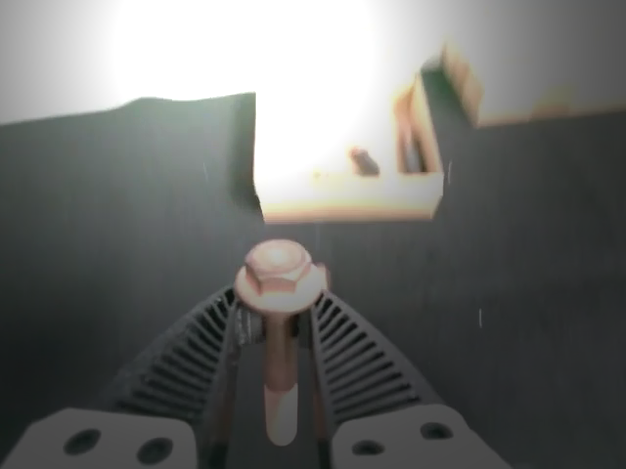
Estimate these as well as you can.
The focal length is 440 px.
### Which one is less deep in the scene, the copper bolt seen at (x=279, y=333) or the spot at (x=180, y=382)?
spot at (x=180, y=382)

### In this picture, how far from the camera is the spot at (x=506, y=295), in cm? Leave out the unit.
35.5

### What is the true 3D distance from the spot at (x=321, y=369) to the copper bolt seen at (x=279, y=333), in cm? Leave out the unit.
2.8

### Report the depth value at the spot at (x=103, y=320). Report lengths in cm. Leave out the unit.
35.2

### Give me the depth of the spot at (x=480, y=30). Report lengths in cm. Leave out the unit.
48.9

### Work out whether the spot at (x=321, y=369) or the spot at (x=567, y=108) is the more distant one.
spot at (x=567, y=108)

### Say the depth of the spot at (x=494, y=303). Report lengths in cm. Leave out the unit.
35.2

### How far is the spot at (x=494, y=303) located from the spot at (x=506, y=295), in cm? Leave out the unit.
1.3

